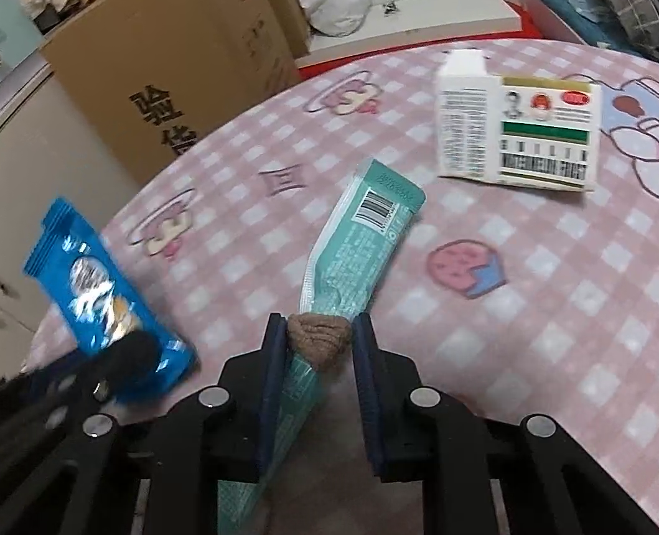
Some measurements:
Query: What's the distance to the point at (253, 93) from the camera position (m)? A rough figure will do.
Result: The point at (253, 93) sits about 0.70 meters away.
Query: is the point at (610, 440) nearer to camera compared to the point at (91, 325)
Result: yes
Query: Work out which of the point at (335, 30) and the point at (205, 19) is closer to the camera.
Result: The point at (205, 19), I think.
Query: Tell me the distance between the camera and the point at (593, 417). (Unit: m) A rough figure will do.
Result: That's 0.10 meters.
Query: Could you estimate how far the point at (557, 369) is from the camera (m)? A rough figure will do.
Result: Estimated at 0.11 meters.
